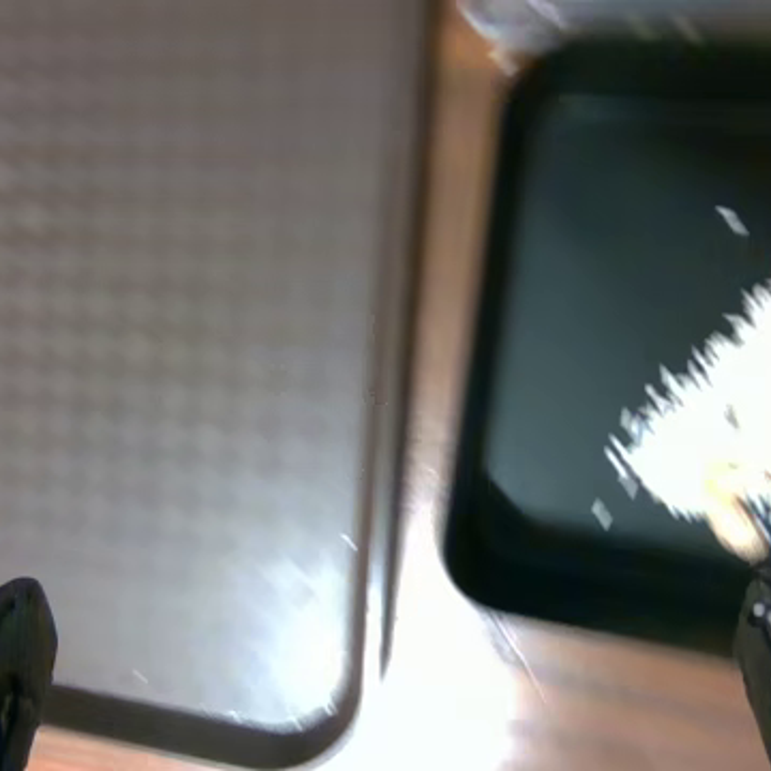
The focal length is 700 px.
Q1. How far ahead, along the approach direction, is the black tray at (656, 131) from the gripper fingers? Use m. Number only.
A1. 0.184

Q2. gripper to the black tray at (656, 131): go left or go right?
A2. right

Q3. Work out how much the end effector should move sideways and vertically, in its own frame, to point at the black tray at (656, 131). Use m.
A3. 0.095 to the right; 0.051 up

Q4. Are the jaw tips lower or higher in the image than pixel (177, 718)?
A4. higher

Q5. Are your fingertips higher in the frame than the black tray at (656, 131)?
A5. no

